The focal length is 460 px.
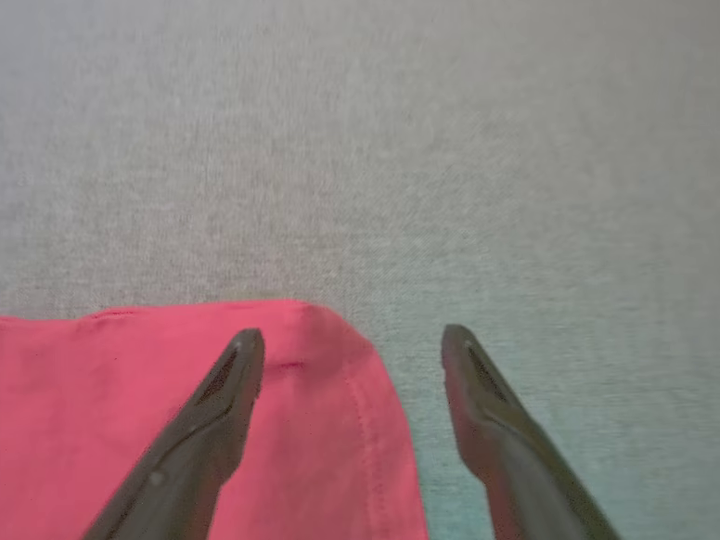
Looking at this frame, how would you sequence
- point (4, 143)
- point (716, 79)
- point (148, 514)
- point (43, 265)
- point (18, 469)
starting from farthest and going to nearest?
point (716, 79) > point (4, 143) > point (43, 265) > point (18, 469) > point (148, 514)

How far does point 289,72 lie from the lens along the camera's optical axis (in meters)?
0.222

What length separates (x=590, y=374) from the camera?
0.158 m

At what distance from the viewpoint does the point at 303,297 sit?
0.548ft

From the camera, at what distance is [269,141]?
0.200 metres

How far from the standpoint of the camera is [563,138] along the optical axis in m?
0.208

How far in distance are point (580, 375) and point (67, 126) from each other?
0.769 feet

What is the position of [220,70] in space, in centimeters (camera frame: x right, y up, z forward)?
(-6.7, 9.5, 22.2)

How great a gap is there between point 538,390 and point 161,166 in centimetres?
17.1

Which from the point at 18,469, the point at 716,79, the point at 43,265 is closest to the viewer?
the point at 18,469

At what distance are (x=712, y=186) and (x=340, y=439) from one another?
0.188 metres

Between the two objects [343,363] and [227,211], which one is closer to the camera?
[343,363]

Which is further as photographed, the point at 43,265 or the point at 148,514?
the point at 43,265

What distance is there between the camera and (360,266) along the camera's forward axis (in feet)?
0.569

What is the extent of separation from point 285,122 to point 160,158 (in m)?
0.056

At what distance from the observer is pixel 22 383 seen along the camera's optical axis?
14.6 centimetres

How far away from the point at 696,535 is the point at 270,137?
21.0 centimetres

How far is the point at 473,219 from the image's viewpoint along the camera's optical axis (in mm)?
185

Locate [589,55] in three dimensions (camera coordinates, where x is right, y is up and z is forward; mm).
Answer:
(114, 106, 237)

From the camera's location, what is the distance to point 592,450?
147 millimetres

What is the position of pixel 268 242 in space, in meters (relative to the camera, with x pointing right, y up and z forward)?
(-0.035, 0.010, 0.177)

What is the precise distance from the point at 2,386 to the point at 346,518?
0.403 ft

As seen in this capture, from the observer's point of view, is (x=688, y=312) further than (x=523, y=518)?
Yes
